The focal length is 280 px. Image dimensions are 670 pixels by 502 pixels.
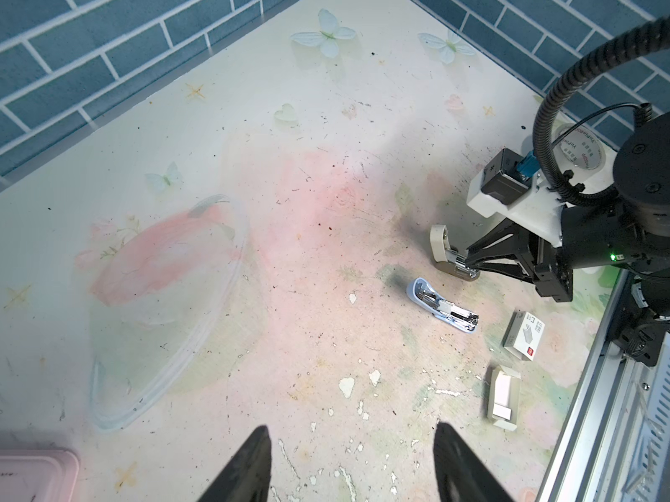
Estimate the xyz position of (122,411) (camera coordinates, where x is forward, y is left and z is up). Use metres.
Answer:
(0.293, 0.218, -0.156)

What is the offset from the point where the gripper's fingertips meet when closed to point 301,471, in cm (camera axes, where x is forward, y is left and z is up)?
(19.7, 3.9, -16.1)

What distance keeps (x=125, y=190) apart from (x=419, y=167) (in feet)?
1.347

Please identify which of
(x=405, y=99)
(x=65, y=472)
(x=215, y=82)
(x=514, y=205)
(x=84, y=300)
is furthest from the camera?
(x=405, y=99)

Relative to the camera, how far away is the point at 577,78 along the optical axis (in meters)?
0.144

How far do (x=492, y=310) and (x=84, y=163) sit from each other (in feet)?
1.869

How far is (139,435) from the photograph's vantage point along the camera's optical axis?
11.30 inches

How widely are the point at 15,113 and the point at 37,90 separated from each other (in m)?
0.036

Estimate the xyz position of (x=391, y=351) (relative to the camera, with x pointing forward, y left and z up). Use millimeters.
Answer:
(341, -71, -118)

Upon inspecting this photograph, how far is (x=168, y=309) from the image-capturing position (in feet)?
1.099

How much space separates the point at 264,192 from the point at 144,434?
29.2 centimetres

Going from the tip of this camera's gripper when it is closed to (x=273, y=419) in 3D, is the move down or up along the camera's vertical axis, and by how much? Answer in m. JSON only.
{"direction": "down", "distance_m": 0.115}

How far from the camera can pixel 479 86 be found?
0.534 meters

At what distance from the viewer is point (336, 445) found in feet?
0.978

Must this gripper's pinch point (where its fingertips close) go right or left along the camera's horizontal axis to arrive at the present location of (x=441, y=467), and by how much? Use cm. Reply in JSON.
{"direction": "right", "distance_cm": 2.7}

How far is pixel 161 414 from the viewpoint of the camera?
0.969ft

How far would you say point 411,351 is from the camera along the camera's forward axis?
34.3cm

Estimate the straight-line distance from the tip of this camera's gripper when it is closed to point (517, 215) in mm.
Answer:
235

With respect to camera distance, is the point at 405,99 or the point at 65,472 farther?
the point at 405,99

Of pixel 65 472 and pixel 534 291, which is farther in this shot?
pixel 534 291

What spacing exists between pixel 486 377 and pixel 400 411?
4.82 inches

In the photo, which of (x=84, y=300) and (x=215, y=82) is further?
(x=215, y=82)

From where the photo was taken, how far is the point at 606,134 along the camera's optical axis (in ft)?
1.832

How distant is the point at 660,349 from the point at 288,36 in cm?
74.9

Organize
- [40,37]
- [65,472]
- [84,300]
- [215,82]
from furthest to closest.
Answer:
[215,82] > [40,37] > [84,300] > [65,472]

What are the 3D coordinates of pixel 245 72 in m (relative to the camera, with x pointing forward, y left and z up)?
(0.481, 0.141, 0.264)

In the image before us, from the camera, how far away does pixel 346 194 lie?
417mm
